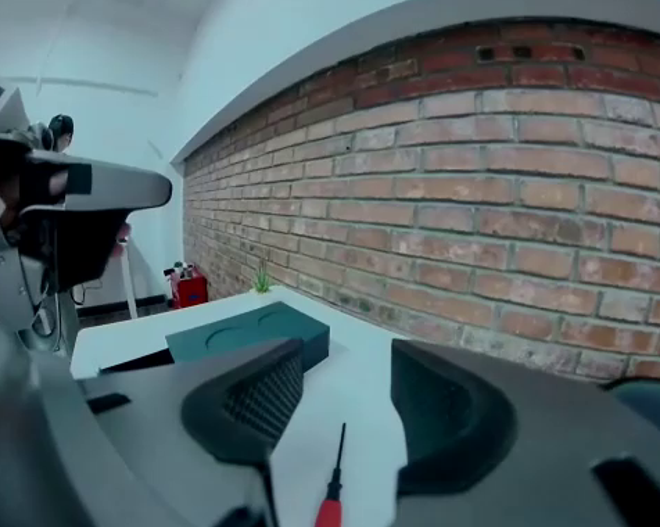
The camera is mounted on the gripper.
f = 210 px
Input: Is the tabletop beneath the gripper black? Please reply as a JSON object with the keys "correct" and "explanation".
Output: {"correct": false, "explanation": "The tabletop is white, not black."}
Input: Calculate the distance from the container seen at (x=248, y=333) to the surface at (x=167, y=230).
Output: It comes to 202.1cm.
Input: Quick one: the container seen at (x=248, y=333) nearer the lens than the surface at (x=422, y=210)? Reply YES or NO.
Output: YES.
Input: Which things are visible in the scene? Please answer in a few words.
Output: Brick wall, white table, dark green box, screwdriver-like tool, small plant, gripper jaws.
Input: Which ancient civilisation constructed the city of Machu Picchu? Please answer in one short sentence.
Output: Machu Picchu was constructed by the Inca civilisation.
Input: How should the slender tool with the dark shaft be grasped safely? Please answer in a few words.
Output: By its handle, avoiding the tip.
